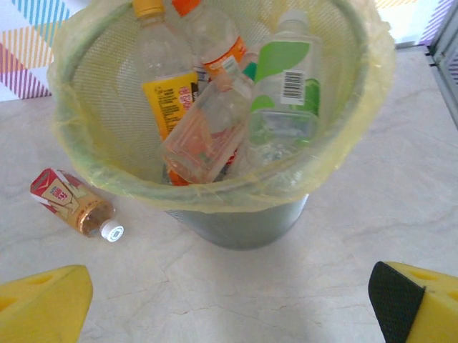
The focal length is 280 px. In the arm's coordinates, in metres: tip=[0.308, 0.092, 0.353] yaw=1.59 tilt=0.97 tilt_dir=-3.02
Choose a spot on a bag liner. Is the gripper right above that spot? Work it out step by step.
Bag liner: at (215, 193)
Going straight down, the gripper lands at: (266, 315)
Offset right in the picture ≈ -0.018 m
Offset up in the picture ≈ 0.060 m
Picture right, in the arm's axes = (cos(yaw), sin(yaw)) = (cos(1.59), sin(1.59)) = (-0.019, 1.000)
Picture up, in the arm's axes = (-sin(yaw), cos(yaw)) = (-1.000, -0.019)
Move = offset right × picture right + offset up × picture up = -0.018 × (-0.019, 1.000) + 0.060 × (-1.000, -0.019) = (-0.060, -0.019) m
Goal = tip + move = (0.308, 0.092) + (-0.060, -0.019) = (0.248, 0.073) m
Length of the move = √((-0.060)² + (-0.019)²) = 0.063 m
Lined up (within 0.02 m)? 0.063 ≥ 0.02, so no
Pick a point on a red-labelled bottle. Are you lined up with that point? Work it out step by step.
Red-labelled bottle: at (71, 201)
Going straight down, the gripper lands at: (266, 315)
Offset right in the picture ≈ -0.297 m
Offset up in the picture ≈ 0.164 m
Picture right, in the arm's axes = (cos(yaw), sin(yaw)) = (cos(1.59), sin(1.59)) = (-0.019, 1.000)
Picture up, in the arm's axes = (-sin(yaw), cos(yaw)) = (-1.000, -0.019)
Move = offset right × picture right + offset up × picture up = -0.297 × (-0.019, 1.000) + 0.164 × (-1.000, -0.019) = (-0.158, -0.300) m
Goal = tip + move = (0.308, 0.092) + (-0.158, -0.300) = (0.150, -0.208) m
Length of the move = √((-0.158)² + (-0.300)²) = 0.339 m
Lined up (within 0.02 m)? 0.339 ≥ 0.02, so no
